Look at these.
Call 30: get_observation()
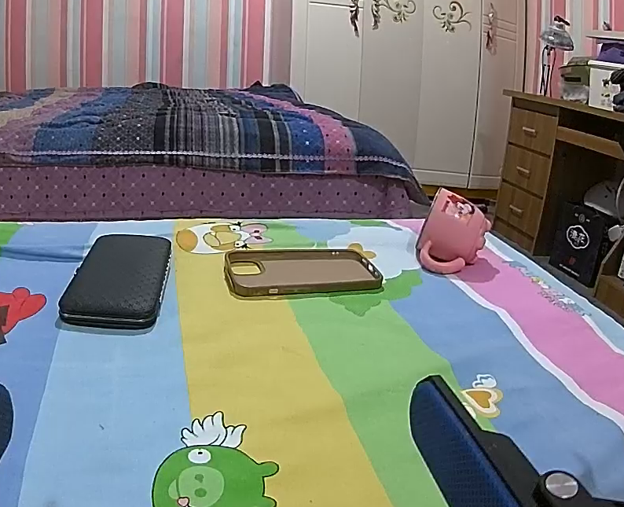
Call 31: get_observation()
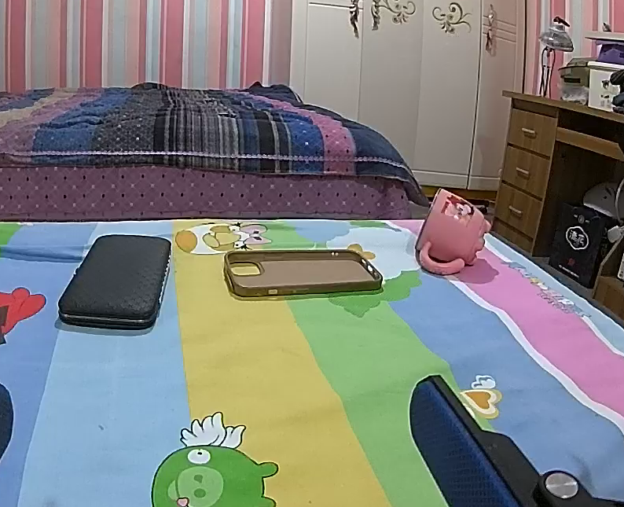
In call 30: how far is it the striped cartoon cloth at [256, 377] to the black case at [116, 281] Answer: 16.0cm
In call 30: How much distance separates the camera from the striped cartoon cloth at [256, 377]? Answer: 32.2cm
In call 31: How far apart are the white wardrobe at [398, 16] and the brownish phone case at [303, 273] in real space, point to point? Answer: 252.6cm
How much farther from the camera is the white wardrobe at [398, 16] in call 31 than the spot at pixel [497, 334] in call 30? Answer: 212.5cm
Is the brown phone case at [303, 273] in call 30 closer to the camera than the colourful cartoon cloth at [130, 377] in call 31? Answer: No
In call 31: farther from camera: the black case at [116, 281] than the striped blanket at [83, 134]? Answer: No
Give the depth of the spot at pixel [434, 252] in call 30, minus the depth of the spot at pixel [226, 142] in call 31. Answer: -65.4cm
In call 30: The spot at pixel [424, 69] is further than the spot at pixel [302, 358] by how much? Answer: 233.2cm
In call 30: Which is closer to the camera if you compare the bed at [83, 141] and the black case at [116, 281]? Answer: The black case
